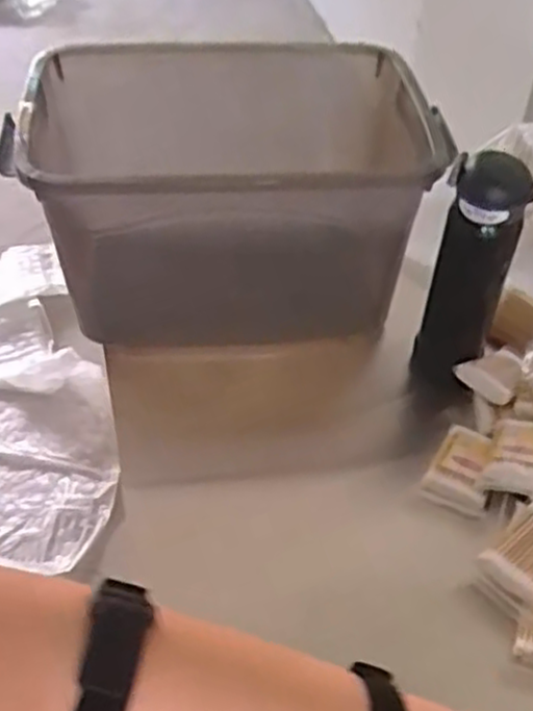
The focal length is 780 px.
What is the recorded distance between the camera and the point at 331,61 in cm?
85.1

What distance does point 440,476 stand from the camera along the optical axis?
0.658 m

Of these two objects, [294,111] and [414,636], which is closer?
[414,636]

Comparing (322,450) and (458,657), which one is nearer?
(458,657)

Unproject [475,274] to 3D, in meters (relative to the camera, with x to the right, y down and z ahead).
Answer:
(0.183, -0.069, 0.696)

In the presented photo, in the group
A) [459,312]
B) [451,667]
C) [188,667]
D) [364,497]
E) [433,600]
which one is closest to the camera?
[188,667]

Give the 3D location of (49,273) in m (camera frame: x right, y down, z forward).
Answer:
(-0.413, -0.151, 1.528)

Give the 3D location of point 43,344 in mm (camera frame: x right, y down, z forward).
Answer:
(-396, -16, 1409)

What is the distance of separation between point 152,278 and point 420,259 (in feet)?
0.887

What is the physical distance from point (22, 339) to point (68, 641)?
1190 millimetres

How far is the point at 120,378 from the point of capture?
2.615 feet

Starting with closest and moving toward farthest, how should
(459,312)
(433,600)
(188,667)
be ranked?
(188,667) < (433,600) < (459,312)

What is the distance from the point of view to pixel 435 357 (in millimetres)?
755

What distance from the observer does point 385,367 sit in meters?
0.848

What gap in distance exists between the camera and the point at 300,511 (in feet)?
2.859

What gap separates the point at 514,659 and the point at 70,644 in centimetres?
38.5

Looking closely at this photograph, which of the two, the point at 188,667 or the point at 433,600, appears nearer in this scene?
the point at 188,667

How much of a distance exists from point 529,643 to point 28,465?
88.7cm

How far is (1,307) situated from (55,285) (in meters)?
0.110

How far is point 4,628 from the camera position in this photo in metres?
0.275

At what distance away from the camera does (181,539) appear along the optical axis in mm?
854

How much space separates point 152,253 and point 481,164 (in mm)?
293

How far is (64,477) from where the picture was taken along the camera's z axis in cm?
120.2
